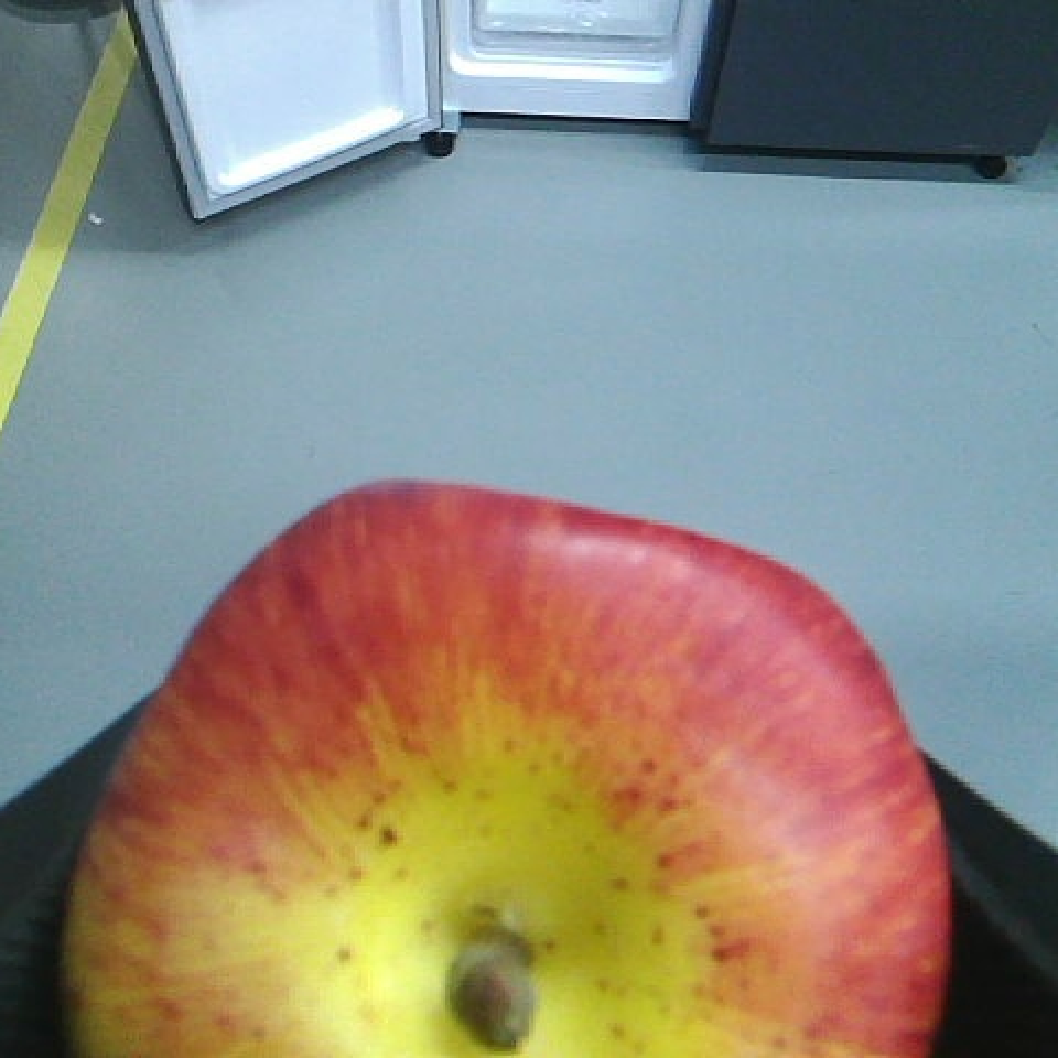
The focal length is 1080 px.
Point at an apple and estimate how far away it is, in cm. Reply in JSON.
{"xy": [534, 776], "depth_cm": 8.6}
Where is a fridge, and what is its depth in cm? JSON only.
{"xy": [278, 89], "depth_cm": 138.3}
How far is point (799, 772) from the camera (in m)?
0.085
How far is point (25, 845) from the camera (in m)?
0.087
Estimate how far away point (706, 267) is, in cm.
149.9
